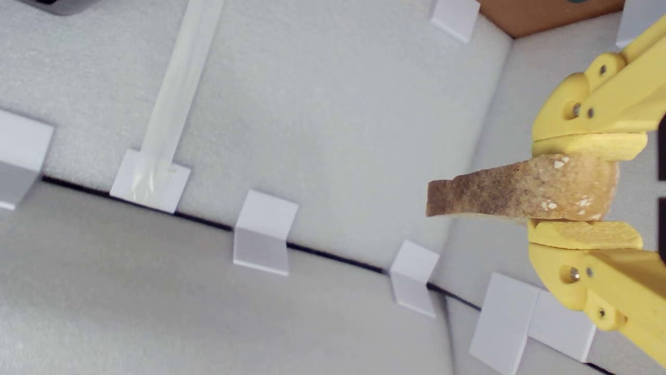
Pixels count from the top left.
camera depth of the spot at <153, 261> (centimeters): 43.3
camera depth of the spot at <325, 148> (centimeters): 54.8
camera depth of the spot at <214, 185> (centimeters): 50.5
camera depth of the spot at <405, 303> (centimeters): 58.8
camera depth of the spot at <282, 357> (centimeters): 43.3
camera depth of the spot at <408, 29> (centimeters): 56.5
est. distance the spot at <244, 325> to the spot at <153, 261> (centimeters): 12.4
